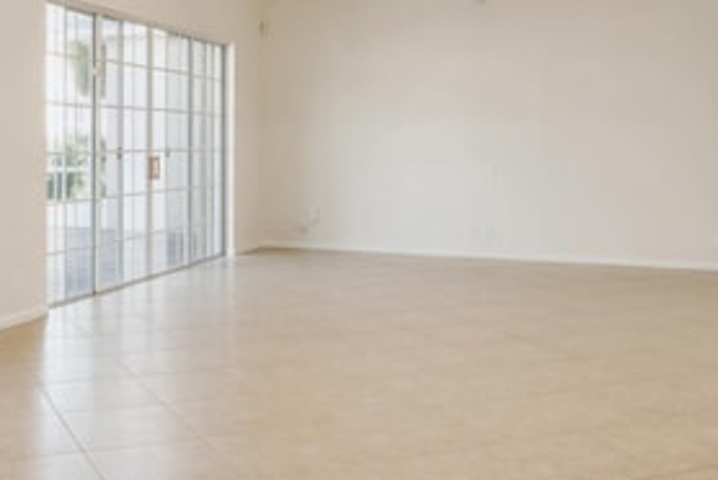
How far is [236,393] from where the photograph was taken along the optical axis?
4.38 metres

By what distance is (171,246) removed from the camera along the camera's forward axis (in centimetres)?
828

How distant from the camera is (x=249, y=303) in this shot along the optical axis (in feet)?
22.1

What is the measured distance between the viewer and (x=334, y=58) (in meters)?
9.66

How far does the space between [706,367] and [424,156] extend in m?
4.70

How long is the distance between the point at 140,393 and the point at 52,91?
9.62ft

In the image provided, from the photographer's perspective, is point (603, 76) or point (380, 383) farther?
point (603, 76)

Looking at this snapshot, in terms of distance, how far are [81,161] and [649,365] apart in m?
4.23

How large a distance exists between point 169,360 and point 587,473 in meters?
2.37

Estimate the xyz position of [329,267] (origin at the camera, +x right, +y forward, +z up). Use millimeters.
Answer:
(-331, 8674, -255)

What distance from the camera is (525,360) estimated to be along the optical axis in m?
5.34

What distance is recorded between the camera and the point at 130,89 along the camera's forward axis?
23.8 feet

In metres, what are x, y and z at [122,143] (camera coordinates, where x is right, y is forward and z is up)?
(-2.05, 7.19, 0.84)

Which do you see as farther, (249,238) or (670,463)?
(249,238)

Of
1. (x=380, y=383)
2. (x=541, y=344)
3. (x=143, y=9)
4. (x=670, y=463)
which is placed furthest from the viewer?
(x=143, y=9)

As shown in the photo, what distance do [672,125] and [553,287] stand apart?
95.5 inches

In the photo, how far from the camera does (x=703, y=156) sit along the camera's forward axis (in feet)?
29.7

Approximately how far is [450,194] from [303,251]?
1717mm

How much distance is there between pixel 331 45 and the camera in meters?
9.64

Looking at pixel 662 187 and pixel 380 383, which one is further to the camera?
pixel 662 187

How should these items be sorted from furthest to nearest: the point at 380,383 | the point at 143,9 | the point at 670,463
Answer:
1. the point at 143,9
2. the point at 380,383
3. the point at 670,463

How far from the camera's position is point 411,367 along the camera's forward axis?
5.04m

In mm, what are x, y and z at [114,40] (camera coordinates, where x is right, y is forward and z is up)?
(-2068, 6944, 1699)
